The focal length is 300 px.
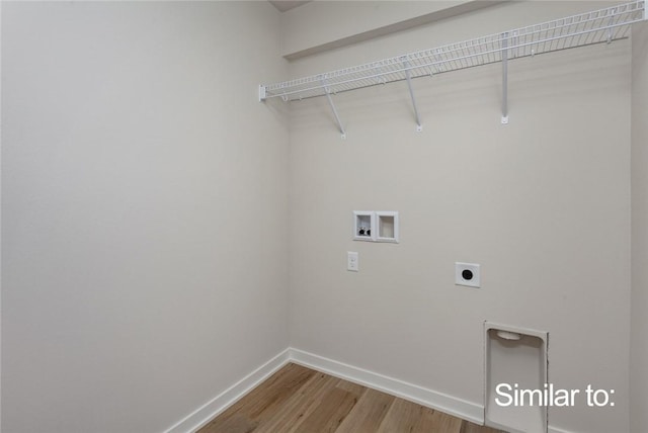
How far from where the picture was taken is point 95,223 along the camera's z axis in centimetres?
119

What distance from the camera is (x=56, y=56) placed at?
1.07 metres

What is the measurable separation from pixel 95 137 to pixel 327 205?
1.31 m

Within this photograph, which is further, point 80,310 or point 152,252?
point 152,252

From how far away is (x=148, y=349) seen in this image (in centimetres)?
138

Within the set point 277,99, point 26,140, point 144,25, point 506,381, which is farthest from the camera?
point 277,99

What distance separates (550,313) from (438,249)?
59 cm

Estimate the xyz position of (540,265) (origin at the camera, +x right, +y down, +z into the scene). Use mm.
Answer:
(1066, 242, 1488)

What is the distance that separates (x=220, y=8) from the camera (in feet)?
5.54

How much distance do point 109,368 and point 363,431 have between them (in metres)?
1.25

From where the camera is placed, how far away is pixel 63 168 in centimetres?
109

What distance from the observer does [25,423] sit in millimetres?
1027

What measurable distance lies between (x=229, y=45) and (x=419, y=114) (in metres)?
1.18

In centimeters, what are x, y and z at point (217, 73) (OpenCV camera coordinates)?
(-59, -80, 168)

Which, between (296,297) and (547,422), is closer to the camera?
(547,422)

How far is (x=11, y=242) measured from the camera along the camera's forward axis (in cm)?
98

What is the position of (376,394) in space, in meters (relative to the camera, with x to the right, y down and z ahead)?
(0.32, 1.11, 1.88)

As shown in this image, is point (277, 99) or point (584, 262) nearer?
point (584, 262)

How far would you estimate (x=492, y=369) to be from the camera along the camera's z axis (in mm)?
1645

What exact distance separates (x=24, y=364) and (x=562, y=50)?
252cm

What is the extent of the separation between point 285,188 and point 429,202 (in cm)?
103

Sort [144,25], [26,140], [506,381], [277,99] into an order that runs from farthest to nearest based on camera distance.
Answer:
[277,99] > [506,381] > [144,25] > [26,140]

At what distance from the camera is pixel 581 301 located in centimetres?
141
